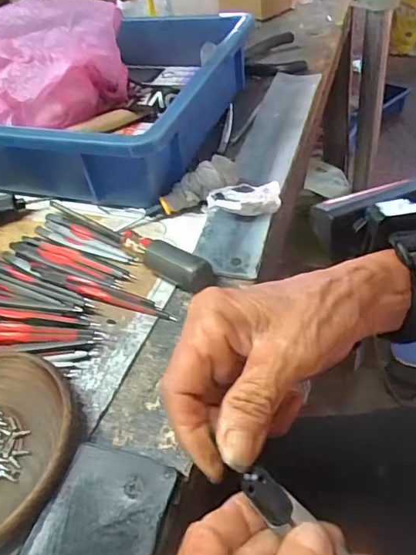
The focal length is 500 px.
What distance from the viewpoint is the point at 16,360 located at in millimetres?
307

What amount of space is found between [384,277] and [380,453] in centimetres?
17.6

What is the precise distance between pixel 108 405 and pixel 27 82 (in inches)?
13.26

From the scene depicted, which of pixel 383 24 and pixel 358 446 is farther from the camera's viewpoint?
pixel 383 24

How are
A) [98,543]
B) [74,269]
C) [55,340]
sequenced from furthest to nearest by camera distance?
[74,269], [55,340], [98,543]

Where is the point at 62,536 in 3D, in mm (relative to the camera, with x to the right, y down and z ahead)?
(-67, 118, 238)

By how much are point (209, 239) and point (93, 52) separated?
24.2 cm

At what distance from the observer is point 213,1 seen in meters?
0.60

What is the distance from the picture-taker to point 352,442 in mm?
382

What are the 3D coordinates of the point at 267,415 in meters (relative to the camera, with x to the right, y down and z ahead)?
(0.025, 0.059, 0.220)

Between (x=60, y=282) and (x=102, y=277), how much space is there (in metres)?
0.03

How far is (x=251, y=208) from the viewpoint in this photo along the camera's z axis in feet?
1.23

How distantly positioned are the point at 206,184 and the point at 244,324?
0.20 m

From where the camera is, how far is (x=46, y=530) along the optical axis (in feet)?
0.79

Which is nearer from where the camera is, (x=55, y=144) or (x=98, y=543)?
(x=98, y=543)

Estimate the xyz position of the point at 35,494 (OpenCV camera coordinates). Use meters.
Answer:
(-0.082, 0.103, 0.246)

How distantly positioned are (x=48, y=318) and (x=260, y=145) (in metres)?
0.26

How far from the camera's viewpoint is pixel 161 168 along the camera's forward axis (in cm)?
40.7

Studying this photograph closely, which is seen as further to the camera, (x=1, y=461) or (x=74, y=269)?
(x=74, y=269)

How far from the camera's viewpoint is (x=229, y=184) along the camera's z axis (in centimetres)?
40.2

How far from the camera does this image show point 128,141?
36.3 centimetres

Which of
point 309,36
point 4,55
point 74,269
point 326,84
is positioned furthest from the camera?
point 309,36

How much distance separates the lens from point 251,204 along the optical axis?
371 millimetres
